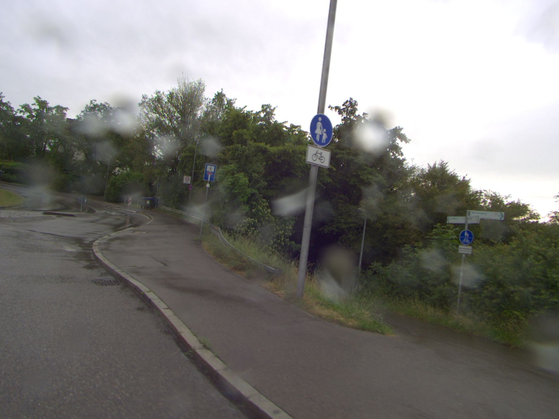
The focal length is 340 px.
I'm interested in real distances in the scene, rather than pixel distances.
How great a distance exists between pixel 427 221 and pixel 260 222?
24.4 feet

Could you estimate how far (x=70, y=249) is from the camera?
31.4 ft

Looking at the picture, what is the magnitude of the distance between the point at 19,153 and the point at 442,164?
83.7 meters

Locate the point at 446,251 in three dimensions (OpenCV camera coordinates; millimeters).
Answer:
(5791, 1393, 11934)

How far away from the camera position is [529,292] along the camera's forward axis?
8275mm

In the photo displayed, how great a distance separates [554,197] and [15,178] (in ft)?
225

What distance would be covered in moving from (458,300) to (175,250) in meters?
8.68

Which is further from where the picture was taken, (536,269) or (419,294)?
(419,294)

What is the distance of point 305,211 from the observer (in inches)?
830

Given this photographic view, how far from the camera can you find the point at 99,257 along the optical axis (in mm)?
8478

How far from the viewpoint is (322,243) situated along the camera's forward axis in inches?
871

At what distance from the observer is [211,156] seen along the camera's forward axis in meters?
19.1

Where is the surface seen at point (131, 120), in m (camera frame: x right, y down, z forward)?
(-15.92, -9.17, 37.37)

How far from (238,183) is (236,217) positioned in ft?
6.06

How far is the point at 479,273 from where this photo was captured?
33.7 ft

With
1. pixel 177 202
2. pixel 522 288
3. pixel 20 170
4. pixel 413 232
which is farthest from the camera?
pixel 20 170

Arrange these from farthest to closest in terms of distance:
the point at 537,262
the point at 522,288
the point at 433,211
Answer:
the point at 433,211, the point at 537,262, the point at 522,288

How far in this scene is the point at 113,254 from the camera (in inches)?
351

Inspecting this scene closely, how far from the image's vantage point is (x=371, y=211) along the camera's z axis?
16.1 m

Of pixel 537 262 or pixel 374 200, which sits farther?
pixel 374 200

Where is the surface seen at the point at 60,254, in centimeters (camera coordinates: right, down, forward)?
(-552, 110, 867)

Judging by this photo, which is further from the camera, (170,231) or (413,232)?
(170,231)

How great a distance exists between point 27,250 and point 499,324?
1190cm
